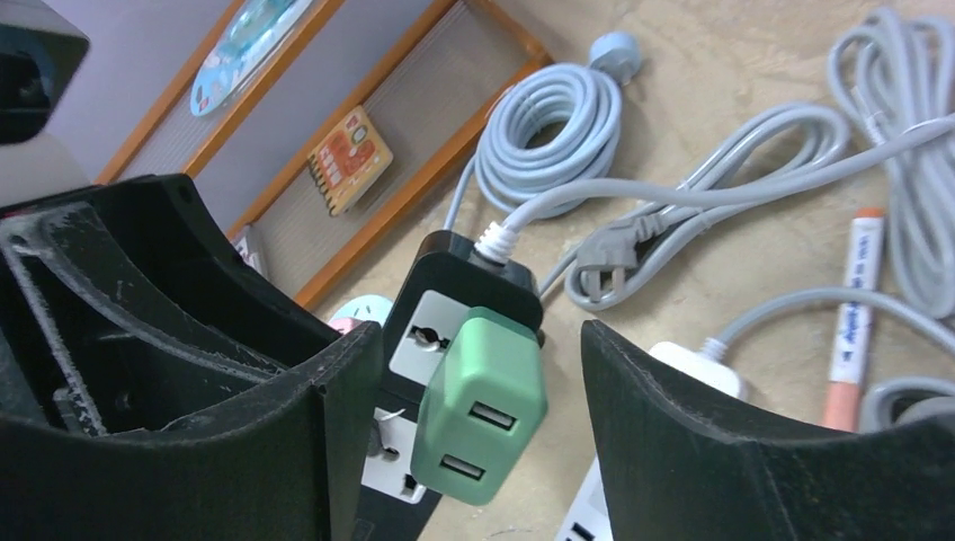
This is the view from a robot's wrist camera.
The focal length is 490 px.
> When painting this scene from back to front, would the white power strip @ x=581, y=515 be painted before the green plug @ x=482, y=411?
yes
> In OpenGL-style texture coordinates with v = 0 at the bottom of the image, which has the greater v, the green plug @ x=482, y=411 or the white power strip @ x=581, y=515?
the green plug
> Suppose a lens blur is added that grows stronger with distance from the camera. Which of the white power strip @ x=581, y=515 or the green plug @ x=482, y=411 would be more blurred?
the white power strip
